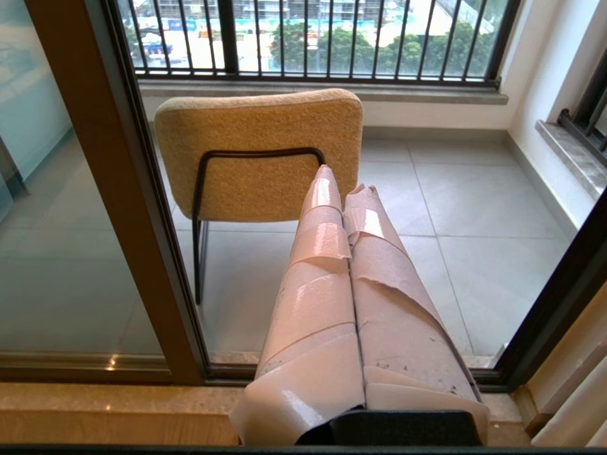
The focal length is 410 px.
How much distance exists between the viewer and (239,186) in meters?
1.157

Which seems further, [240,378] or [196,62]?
[196,62]

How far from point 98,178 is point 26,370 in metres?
0.781

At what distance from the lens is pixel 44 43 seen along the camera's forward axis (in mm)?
568

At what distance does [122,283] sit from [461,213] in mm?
1505

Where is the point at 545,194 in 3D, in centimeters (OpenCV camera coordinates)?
(116.4, -15.6, 195.3)

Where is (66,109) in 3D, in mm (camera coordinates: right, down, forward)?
(-366, -182, 634)

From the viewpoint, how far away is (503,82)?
2.138 m

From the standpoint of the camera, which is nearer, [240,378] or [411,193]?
[240,378]

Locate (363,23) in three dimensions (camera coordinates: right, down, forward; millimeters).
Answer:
(303, -1031, 2083)

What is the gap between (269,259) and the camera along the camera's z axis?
1647 millimetres

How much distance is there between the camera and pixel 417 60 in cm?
220.3

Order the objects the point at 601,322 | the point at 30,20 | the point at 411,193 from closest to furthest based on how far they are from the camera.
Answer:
the point at 30,20, the point at 601,322, the point at 411,193

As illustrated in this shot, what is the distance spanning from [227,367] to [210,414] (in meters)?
0.149

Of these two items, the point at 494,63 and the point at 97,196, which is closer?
the point at 97,196

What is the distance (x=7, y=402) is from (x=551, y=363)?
1.468 m

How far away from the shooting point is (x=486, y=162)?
221.1 cm

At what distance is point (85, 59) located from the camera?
0.582 meters

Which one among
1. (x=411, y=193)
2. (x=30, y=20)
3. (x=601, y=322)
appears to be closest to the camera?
(x=30, y=20)

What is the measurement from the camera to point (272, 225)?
1.802 m

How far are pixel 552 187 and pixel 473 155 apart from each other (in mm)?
473

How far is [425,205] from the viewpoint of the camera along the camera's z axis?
1947mm

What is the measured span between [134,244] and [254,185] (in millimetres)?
424
